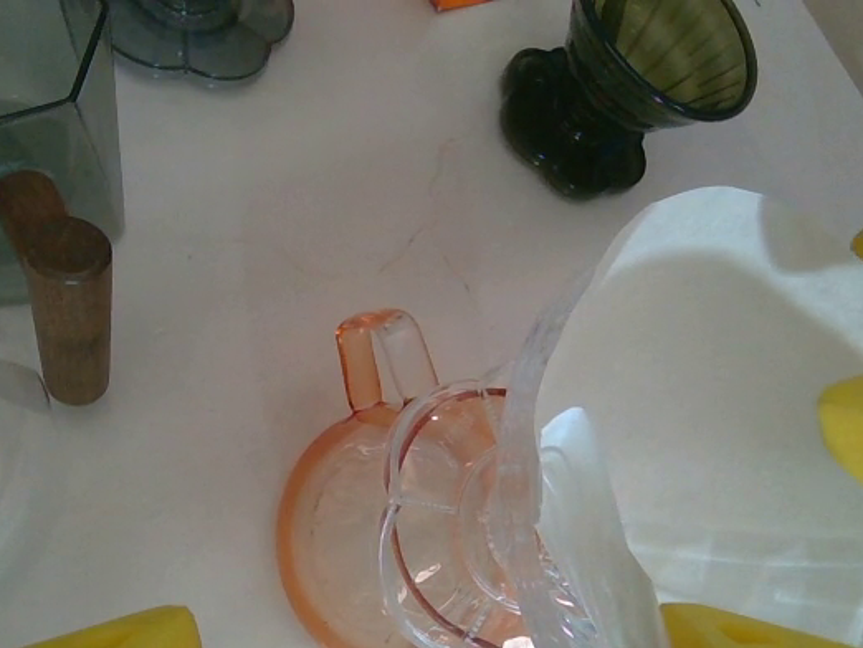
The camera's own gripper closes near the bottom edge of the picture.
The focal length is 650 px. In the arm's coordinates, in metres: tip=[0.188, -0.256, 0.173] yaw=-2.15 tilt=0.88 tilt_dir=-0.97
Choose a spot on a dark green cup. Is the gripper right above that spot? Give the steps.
Dark green cup: pixel (637, 85)
Going straight down, the gripper lands at: (239, 632)
Error right in the picture ≈ 0.138 m
Error up in the picture ≈ 0.223 m
Picture right, in the arm's axes = (cos(yaw), sin(yaw)) = (cos(-2.15), sin(-2.15)) = (-0.547, -0.837)
Picture up, in the arm's axes = (-sin(yaw), cos(yaw)) = (0.837, -0.547)
Move = error right × picture right + error up × picture up = 0.138 × (-0.547, -0.837) + 0.223 × (0.837, -0.547) = (0.111, -0.237) m
New position = tip + move = (0.188, -0.256) + (0.111, -0.237) = (0.299, -0.493) m
Length of the move = √(0.111² + (-0.237)²) = 0.262 m
Lined up (within 0.02 m)? 0.262 ≥ 0.02, so no
